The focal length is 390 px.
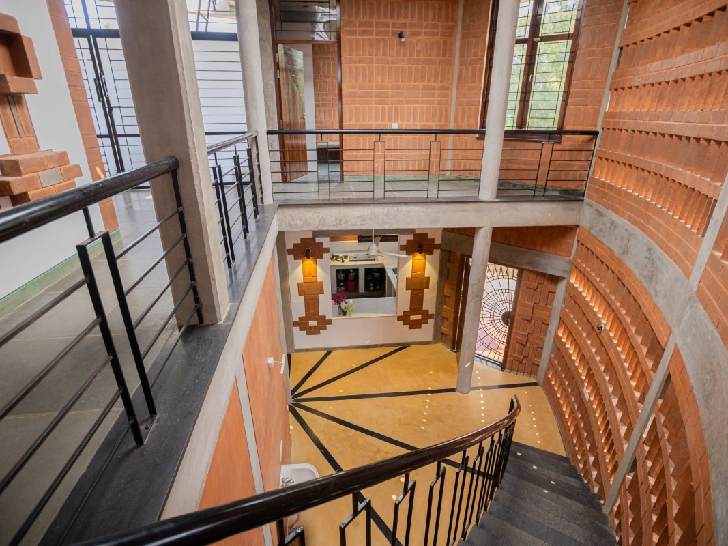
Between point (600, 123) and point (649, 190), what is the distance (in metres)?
1.53

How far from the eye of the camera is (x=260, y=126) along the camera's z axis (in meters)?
4.10

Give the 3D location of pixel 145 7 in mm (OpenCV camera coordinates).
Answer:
(-801, -974, 1425)

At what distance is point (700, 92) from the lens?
2.66 meters

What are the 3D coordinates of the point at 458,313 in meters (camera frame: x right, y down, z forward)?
(1.69, 0.73, 6.91)

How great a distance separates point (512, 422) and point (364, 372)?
3673mm

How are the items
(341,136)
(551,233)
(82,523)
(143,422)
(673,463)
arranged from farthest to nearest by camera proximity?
(341,136) > (551,233) > (673,463) > (143,422) > (82,523)

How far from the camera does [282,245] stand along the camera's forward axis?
249 inches

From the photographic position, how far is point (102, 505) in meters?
1.03

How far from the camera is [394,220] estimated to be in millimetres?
4578

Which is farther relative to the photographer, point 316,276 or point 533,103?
point 316,276

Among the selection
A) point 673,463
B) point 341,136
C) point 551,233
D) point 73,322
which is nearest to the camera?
point 73,322

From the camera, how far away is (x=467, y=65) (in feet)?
19.2

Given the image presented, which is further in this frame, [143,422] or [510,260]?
[510,260]

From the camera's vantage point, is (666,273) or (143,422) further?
(666,273)

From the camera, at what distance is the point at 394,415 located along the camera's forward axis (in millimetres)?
5461

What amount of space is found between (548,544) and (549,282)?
3656mm

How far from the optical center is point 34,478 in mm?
1122

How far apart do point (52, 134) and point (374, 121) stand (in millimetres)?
4618

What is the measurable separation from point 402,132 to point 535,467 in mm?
3728

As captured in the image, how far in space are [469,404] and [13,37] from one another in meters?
5.87

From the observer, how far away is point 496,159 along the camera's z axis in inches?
173

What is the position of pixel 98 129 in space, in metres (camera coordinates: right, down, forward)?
(-3.72, -2.02, 5.45)
